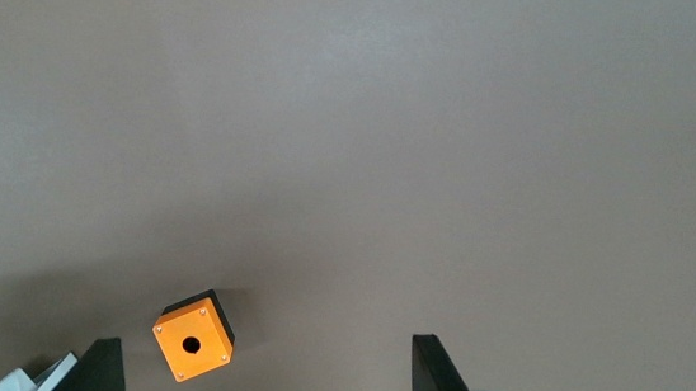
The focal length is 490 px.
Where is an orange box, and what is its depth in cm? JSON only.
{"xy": [193, 334], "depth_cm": 59.7}
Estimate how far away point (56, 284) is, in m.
0.648
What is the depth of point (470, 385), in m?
0.674
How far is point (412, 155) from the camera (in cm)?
63.6
